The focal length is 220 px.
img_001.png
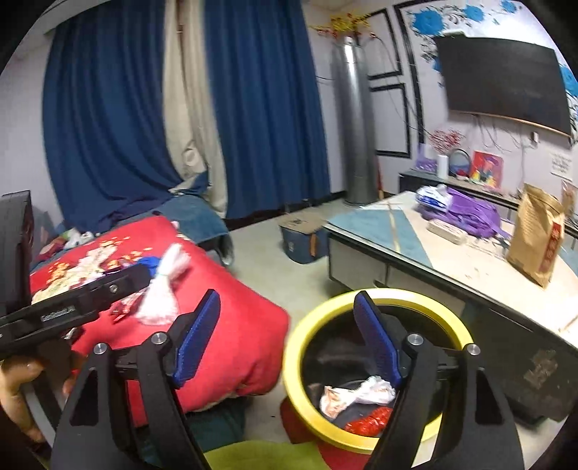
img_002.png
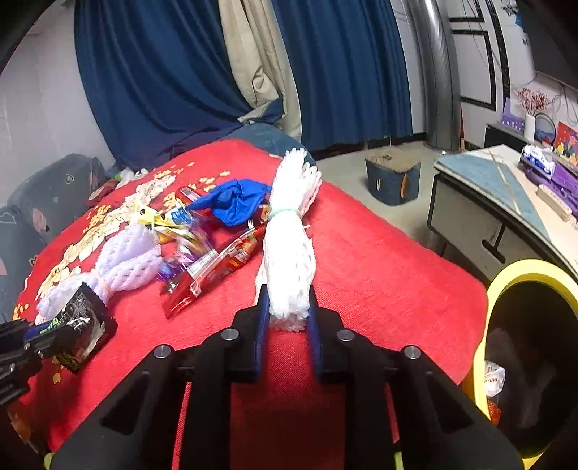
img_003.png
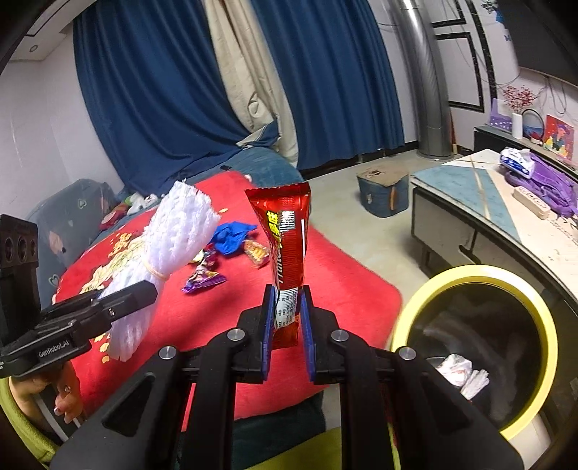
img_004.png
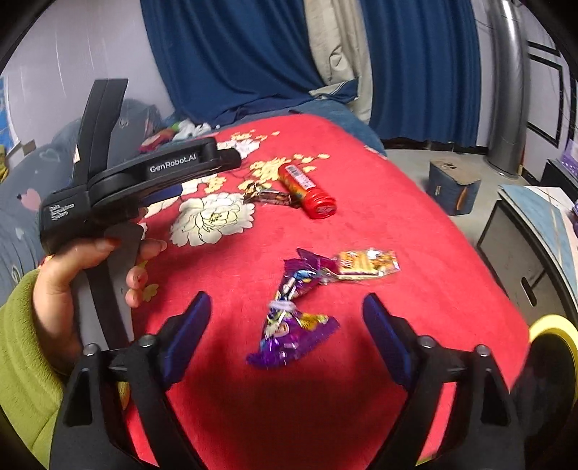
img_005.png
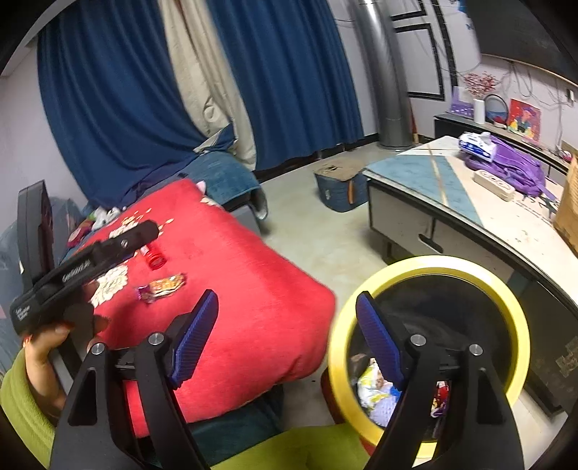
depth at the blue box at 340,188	1.22 m
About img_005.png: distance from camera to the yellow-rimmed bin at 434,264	0.27 m
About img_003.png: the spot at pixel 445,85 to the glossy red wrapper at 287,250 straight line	2.38 m
